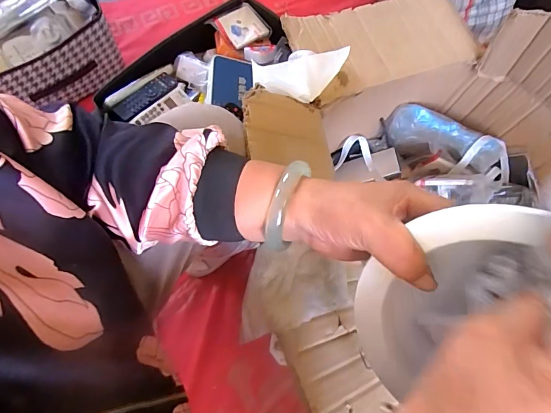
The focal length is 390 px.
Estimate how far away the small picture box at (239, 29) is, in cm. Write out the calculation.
Edges: (241, 4), (268, 38)
Physical size ≈ 9.7 cm
Apparent size = √((268 − 241)² + (38 − 4)²) = 43 px
Depth = focal length × physical size ÷ apparent size = 390 × 9.7 ÷ 43 = 88.0 cm
